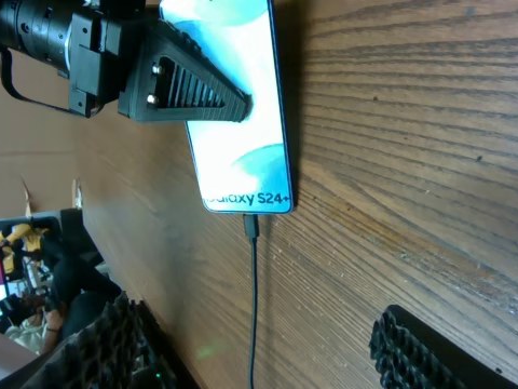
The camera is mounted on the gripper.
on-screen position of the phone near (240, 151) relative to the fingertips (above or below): above
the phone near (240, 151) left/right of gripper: left
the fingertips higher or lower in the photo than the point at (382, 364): higher
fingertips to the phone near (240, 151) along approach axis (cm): 17.5
